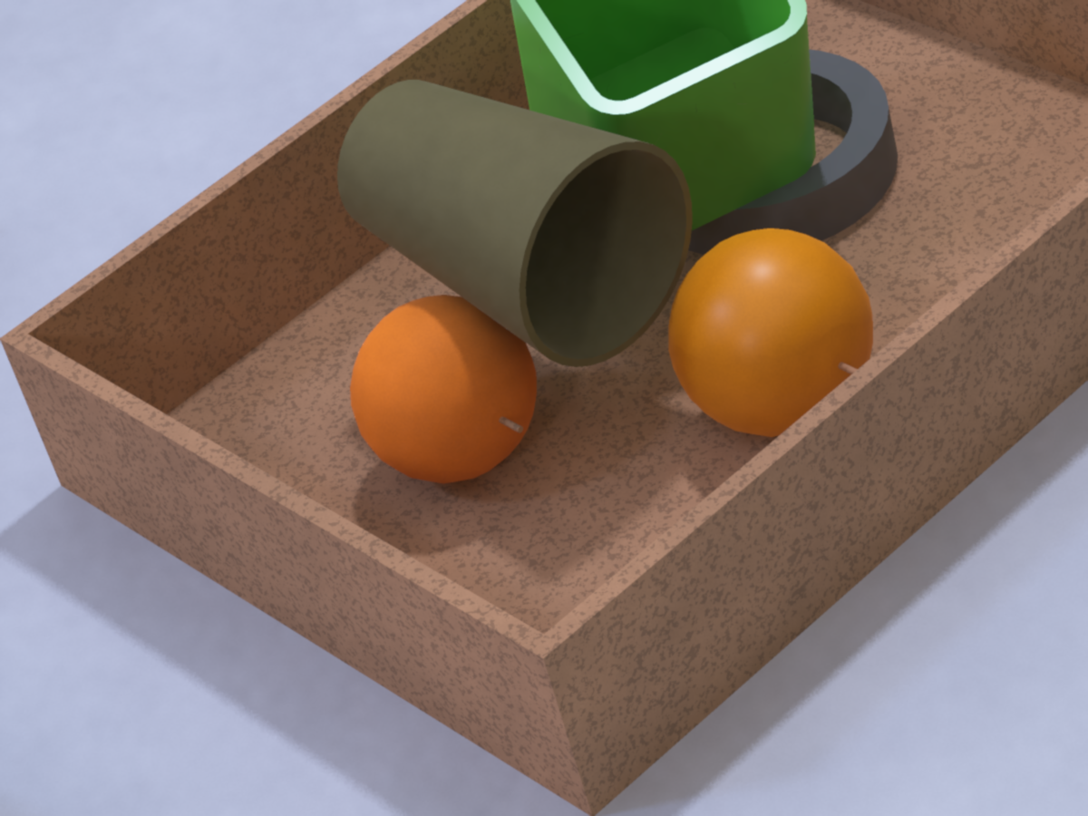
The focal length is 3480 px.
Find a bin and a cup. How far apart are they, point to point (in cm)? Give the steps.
Bin: pixel (696, 115), depth ~ 127.8 cm
Cup: pixel (494, 199), depth ~ 121.6 cm
Difference across the image ~ 8.1 cm
Depth difference = 127.8 - 121.6 = 6.2 cm
Distance = sqrt(difference across the image**2 + depth difference**2) = sqrt(8.1**2 + 6.2**2) = 10.2 cm
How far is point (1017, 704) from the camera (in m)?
1.145
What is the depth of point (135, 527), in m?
1.309
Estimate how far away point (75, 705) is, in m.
1.247
